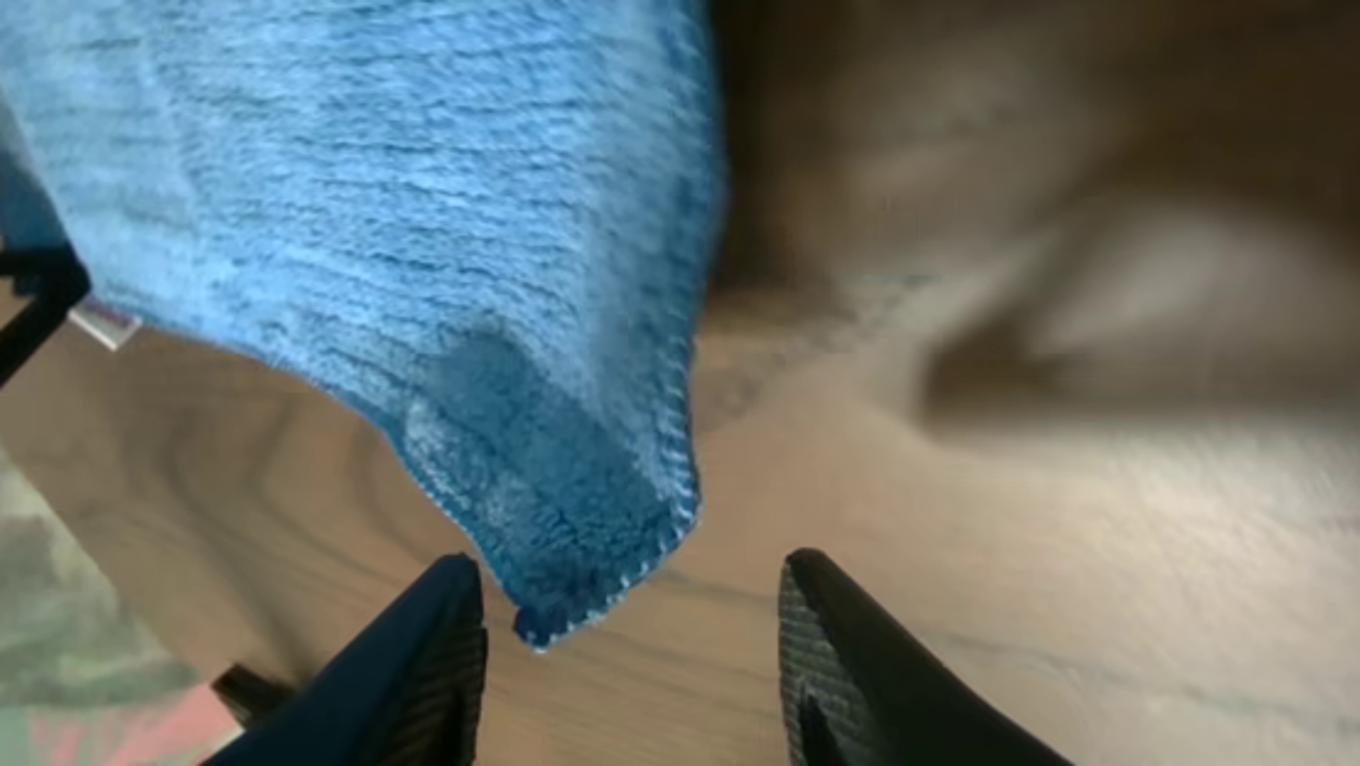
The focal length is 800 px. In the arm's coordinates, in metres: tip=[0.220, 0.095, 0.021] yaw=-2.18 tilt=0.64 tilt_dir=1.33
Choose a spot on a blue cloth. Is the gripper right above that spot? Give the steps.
Blue cloth: pixel (342, 94)
Spot straight below the gripper: (766, 427)
Gap right in the picture ~ -0.082 m
Gap up in the picture ~ 0.034 m
Picture right, in the arm's axes = (cos(yaw), sin(yaw)) = (cos(-2.18), sin(-2.18)) = (-0.572, -0.820)
Picture up, in the arm's axes = (-sin(yaw), cos(yaw)) = (0.820, -0.572)
Move = gap right * picture right + gap up * picture up = -0.082 * (-0.572, -0.820) + 0.034 * (0.820, -0.572) = (0.075, 0.048) m
Target = tip + move = (0.220, 0.095) + (0.075, 0.048) = (0.295, 0.143) m
Length of the move = sqrt(0.075**2 + 0.048**2) = 0.089 m
Lined up (within 0.02 m)? 0.089 >= 0.02, so no
